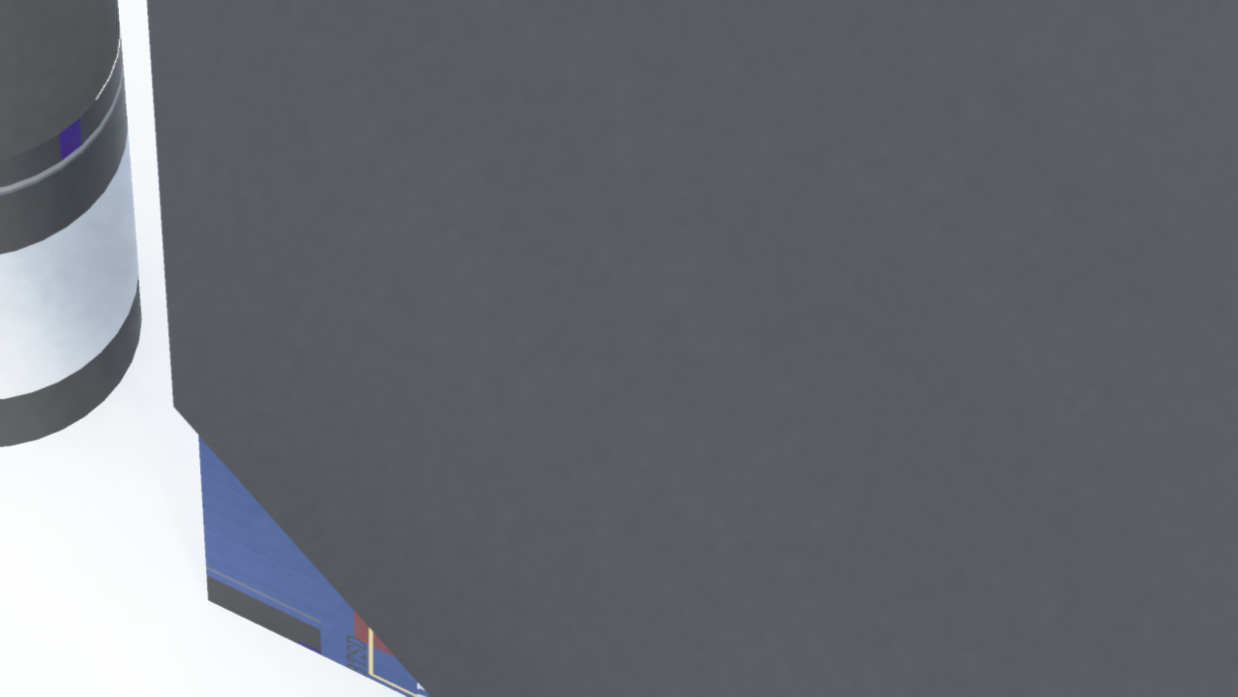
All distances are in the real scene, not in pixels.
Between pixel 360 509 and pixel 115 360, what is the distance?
8.20 inches

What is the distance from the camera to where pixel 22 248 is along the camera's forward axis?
0.70 m

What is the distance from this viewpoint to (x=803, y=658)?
45.8 cm

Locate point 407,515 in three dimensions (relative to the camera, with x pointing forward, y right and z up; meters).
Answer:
(0.534, -0.027, -0.021)

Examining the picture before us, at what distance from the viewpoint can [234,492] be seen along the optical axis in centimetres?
69.4

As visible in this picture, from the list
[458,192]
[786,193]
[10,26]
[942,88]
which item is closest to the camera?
[942,88]

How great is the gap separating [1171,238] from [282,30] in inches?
6.28

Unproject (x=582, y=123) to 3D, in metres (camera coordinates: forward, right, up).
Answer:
(0.434, -0.004, 0.023)

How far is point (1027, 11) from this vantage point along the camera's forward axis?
0.35m

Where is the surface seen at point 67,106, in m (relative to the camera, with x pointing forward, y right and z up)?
(0.680, -0.089, 0.039)

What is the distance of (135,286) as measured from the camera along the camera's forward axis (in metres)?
0.75

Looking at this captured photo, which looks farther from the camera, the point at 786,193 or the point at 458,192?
the point at 458,192

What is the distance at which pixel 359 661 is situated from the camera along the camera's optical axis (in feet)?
2.35

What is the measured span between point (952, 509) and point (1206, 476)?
0.153 feet

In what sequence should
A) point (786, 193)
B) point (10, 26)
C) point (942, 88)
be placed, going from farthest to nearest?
1. point (10, 26)
2. point (786, 193)
3. point (942, 88)

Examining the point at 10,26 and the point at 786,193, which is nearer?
the point at 786,193

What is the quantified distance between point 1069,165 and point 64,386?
0.40m

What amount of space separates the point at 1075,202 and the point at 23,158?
0.35m

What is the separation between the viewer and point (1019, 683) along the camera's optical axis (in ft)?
1.37

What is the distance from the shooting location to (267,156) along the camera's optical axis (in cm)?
51.0

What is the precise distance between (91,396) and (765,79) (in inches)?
14.46

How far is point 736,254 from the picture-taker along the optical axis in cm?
42.0

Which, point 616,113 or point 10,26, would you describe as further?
point 10,26
